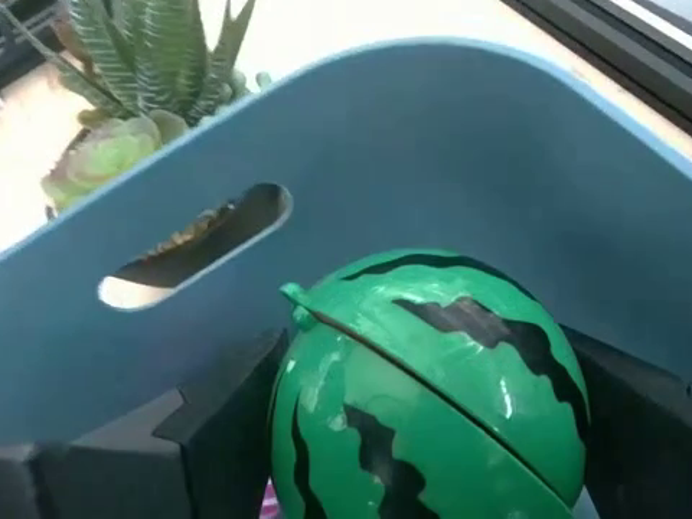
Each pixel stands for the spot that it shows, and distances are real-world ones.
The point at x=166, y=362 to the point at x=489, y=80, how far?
13.3 cm
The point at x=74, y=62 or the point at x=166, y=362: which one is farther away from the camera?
The point at x=74, y=62
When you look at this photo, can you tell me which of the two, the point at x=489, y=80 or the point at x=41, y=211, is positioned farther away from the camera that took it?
The point at x=41, y=211
